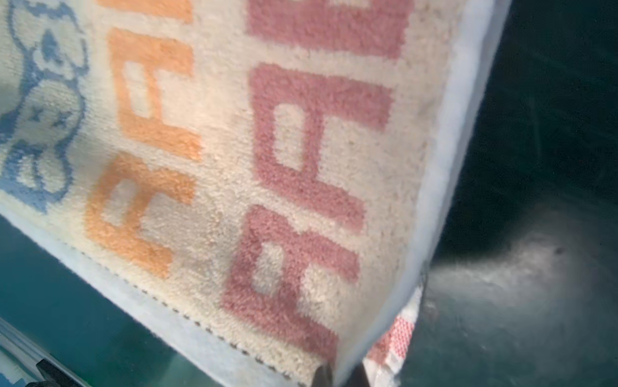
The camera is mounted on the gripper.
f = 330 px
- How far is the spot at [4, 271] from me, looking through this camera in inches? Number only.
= 14.5
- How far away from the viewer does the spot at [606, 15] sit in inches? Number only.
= 2.4
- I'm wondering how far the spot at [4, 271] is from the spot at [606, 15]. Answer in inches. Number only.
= 19.5
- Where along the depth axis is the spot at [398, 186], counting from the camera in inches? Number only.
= 3.4
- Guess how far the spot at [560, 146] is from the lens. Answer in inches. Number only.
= 2.8
